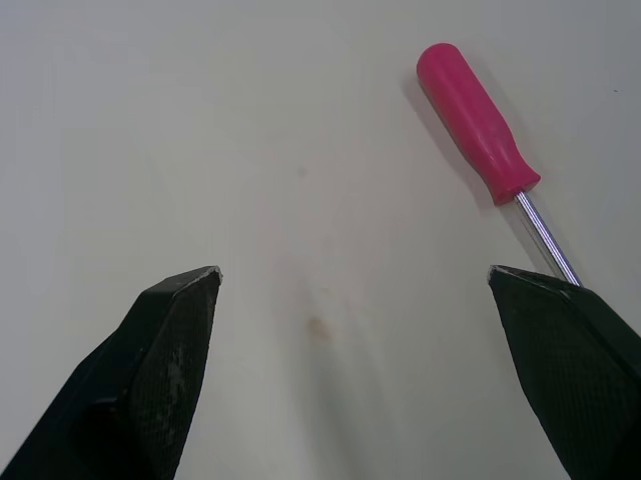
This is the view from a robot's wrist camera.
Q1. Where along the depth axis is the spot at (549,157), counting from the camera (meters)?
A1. Looks like 0.187 m.

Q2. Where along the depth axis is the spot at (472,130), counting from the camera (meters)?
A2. Looks like 0.179 m.

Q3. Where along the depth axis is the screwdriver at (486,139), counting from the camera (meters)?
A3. Looks like 0.177 m.

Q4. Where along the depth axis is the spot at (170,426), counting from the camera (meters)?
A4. Looks like 0.067 m.

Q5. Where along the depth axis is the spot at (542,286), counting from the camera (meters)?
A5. Looks like 0.079 m.

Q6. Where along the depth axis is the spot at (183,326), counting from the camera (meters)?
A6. Looks like 0.075 m.

